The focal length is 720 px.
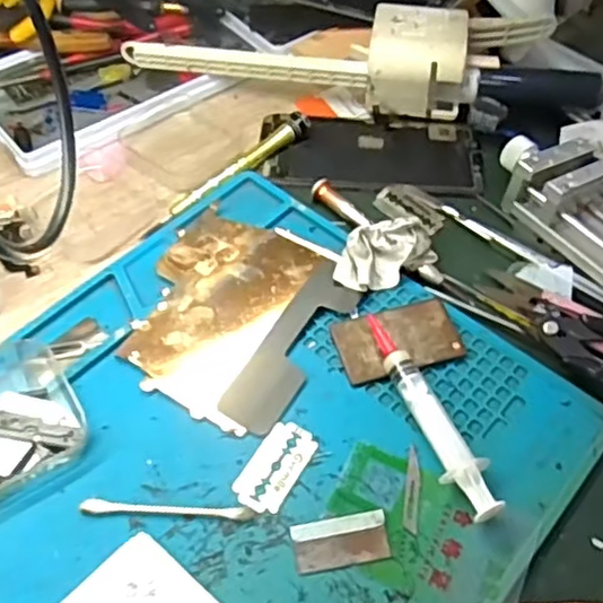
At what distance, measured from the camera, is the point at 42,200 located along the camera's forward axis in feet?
1.399

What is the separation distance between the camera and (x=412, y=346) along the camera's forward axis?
14.02 inches

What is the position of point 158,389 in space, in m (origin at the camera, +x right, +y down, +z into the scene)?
(-0.067, 0.041, 0.344)

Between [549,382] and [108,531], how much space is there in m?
0.212

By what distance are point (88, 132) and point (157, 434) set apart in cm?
20.8

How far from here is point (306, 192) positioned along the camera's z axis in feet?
1.388

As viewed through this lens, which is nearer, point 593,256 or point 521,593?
point 521,593

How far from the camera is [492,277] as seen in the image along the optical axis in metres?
0.387

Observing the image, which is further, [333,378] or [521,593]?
[333,378]

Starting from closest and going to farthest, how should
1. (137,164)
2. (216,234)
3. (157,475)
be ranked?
(157,475) → (216,234) → (137,164)

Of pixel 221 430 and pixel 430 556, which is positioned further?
pixel 221 430

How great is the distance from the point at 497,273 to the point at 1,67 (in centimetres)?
35.0

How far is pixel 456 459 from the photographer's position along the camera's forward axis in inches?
12.33

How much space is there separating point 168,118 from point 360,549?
298 mm

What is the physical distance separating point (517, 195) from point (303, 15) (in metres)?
0.234

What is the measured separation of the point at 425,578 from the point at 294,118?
278 millimetres

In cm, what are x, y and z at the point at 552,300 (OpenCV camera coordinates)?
(13.1, 0.0, 37.4)

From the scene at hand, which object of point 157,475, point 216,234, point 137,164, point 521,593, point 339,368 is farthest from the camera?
point 137,164

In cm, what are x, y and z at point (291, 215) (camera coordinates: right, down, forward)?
(-0.5, -4.9, 41.1)

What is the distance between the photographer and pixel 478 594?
0.948ft

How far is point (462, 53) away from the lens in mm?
428

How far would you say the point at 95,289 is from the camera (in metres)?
0.379

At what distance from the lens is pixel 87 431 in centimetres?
33.0
